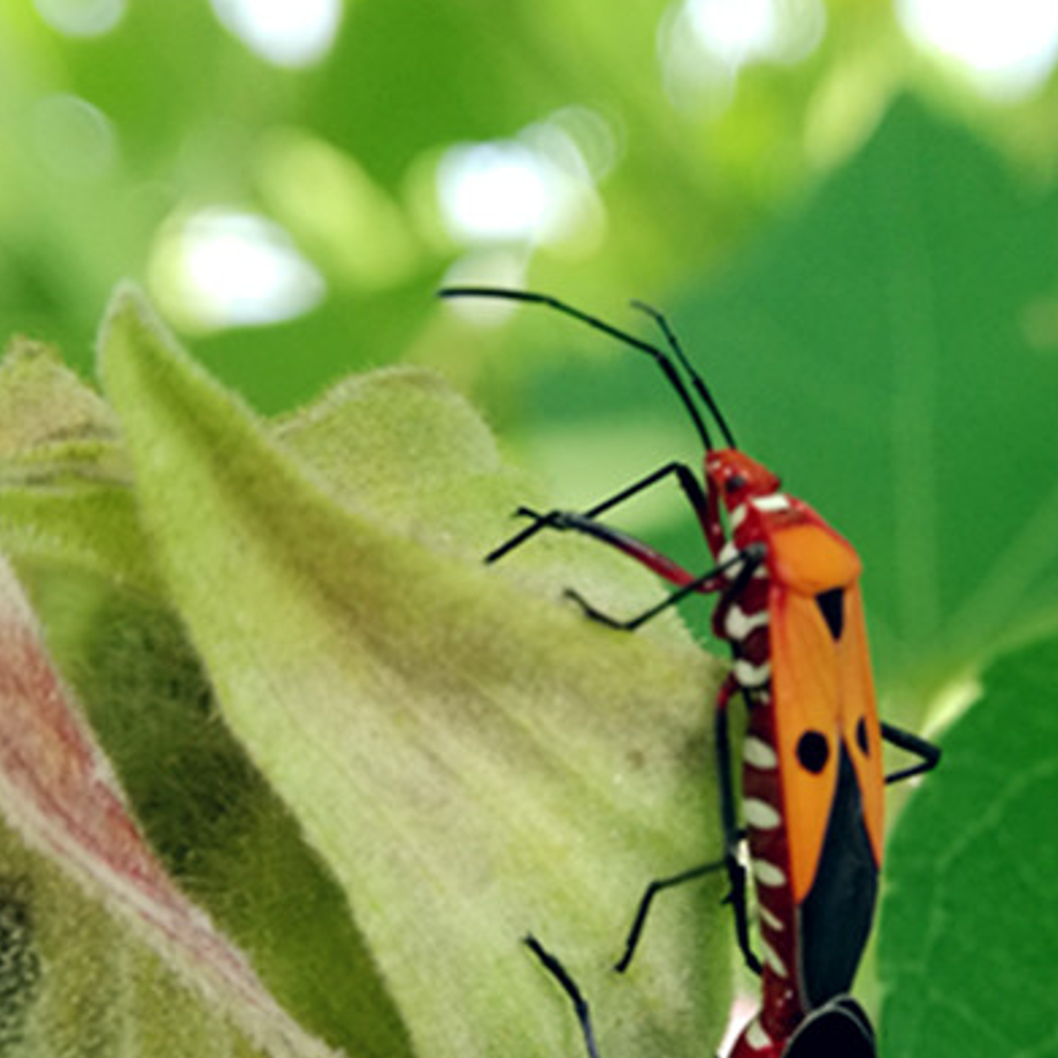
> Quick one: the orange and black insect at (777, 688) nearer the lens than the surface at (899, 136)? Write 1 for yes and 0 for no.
1
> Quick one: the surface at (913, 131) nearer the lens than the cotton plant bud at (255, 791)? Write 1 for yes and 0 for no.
0
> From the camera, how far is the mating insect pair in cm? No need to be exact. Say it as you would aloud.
nine centimetres
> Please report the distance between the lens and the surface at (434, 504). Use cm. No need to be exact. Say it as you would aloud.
eight centimetres
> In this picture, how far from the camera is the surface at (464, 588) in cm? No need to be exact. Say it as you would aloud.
eight centimetres
